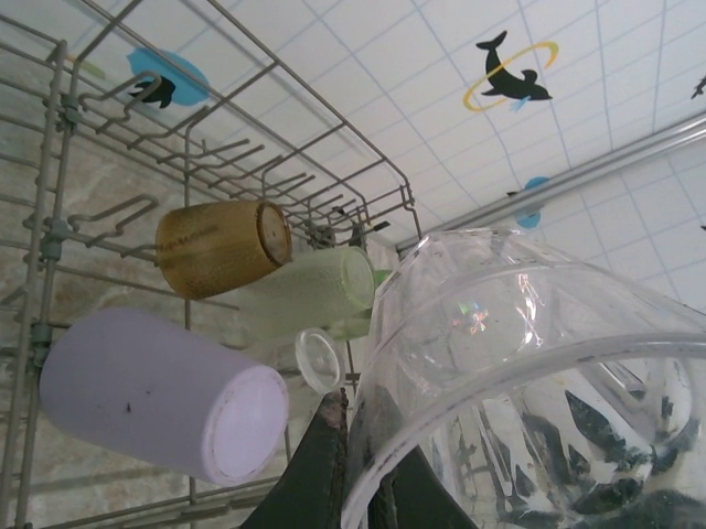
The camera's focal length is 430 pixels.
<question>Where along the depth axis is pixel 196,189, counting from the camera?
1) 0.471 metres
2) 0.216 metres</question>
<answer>1)</answer>
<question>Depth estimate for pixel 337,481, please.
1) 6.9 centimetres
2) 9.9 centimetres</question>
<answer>1)</answer>
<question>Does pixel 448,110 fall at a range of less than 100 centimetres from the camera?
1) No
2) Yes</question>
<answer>2)</answer>
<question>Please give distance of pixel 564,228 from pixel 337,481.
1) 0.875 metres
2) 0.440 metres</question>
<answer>1)</answer>
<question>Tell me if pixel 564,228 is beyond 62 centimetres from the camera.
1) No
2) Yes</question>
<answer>2)</answer>
